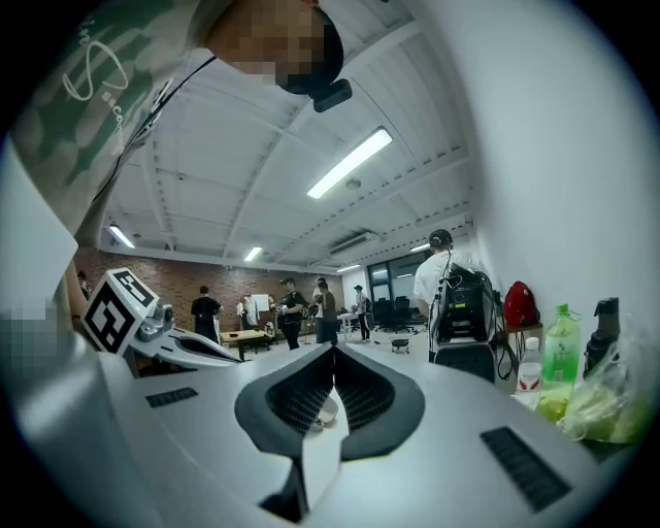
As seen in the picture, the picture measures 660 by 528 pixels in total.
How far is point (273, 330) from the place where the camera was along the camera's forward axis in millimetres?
4052

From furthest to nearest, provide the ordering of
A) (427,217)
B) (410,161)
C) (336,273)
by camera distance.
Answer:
(336,273), (427,217), (410,161)

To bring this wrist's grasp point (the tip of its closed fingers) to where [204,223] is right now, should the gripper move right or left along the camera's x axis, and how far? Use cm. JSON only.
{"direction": "left", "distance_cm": 263.1}

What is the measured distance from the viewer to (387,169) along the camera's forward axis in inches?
78.75

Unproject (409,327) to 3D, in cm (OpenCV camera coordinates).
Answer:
(226.7, 185.0, 420.4)

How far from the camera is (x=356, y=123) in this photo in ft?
4.32

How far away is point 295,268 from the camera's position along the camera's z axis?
16.399ft

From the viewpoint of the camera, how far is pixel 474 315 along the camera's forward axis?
638 mm

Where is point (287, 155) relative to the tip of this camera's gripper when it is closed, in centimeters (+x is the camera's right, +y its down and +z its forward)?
(-55.4, -138.4, 150.8)

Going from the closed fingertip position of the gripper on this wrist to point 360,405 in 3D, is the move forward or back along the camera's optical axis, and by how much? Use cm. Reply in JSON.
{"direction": "back", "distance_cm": 3.5}

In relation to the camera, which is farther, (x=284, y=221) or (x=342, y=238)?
(x=342, y=238)

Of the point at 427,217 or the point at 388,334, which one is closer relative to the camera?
the point at 427,217

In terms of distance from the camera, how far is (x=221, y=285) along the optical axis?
3837 mm

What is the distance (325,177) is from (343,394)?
1838 millimetres

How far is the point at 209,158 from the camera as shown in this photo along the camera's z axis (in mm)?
1404

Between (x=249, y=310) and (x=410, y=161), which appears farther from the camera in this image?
(x=249, y=310)

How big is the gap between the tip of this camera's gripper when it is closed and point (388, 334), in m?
4.61

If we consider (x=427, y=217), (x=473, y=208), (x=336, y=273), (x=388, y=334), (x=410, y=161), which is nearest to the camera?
(x=410, y=161)

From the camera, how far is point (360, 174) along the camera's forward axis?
2085 mm

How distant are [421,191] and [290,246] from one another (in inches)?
131.78

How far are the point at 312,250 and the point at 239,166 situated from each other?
2.93m

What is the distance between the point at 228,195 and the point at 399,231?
12.461ft

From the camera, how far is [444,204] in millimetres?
2817

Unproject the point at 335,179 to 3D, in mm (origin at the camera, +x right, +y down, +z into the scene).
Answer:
(22, -965, 1632)

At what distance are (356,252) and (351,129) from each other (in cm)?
316.3

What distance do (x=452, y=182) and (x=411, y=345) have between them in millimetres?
3313

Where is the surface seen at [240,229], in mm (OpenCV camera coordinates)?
(-2004, -776, 3035)
